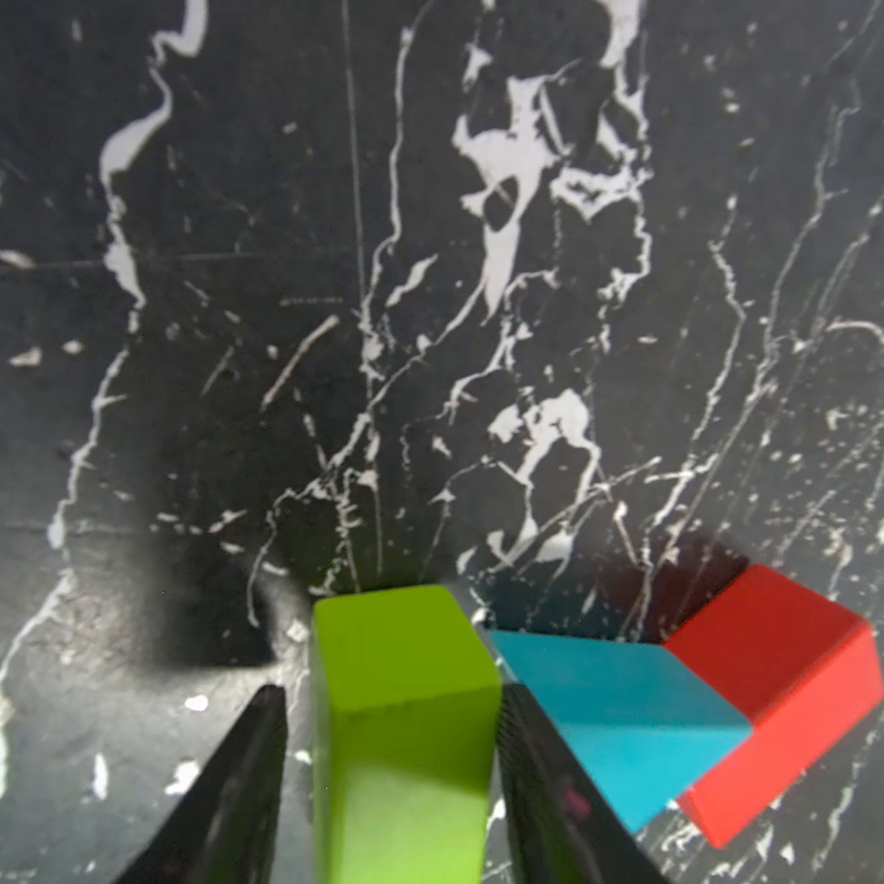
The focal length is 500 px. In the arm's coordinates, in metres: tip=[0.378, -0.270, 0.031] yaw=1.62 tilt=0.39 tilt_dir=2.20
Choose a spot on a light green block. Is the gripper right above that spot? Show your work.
Light green block: pixel (404, 728)
Where the gripper would land: (394, 713)
Error right in the picture ≈ -0.003 m
Error up in the picture ≈ 0.011 m (as if seen from straight overhead; perspective puts the point's pixel below the landing spot)
Picture right, in the arm's axes = (cos(yaw), sin(yaw)) = (cos(1.62), sin(1.62)) = (-0.049, 0.999)
Picture up, in the arm's axes = (-sin(yaw), cos(yaw)) = (-0.999, -0.049)
Move = error right * picture right + error up * picture up = -0.003 * (-0.049, 0.999) + 0.011 * (-0.999, -0.049) = (-0.011, -0.004) m
Target = tip + move = (0.378, -0.270) + (-0.011, -0.004) = (0.367, -0.274) m
Length of the move = sqrt((-0.011)^2 + (-0.004)^2) = 0.012 m
Lined up (within 0.02 m)? 0.012 < 0.02, so yes
